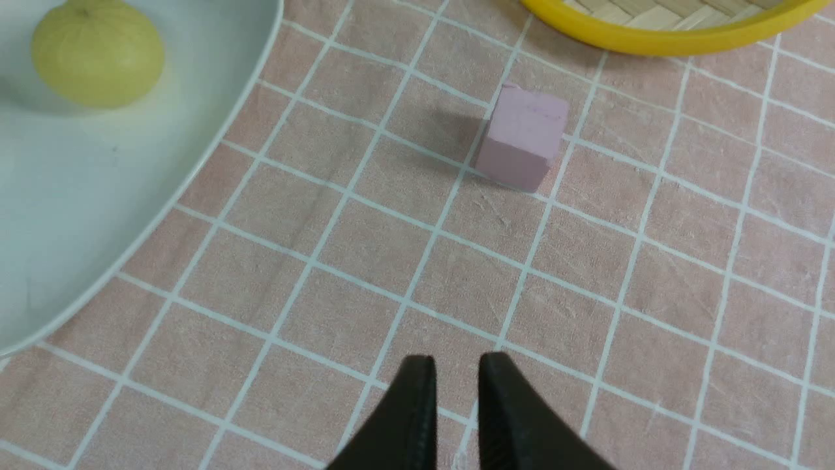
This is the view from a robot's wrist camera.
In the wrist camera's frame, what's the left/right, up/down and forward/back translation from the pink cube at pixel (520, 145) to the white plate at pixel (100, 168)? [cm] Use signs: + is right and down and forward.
[-19.9, 1.0, 0.7]
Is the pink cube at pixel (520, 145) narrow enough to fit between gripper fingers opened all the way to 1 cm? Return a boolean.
False
